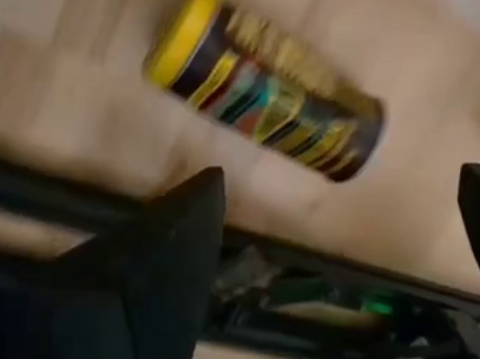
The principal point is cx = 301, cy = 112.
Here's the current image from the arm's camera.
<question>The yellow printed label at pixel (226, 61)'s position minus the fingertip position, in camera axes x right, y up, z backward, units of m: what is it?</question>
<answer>(-0.040, 0.039, -0.078)</answer>
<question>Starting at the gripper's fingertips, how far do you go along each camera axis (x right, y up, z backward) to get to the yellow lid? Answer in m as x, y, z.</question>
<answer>(-0.062, 0.039, -0.072)</answer>
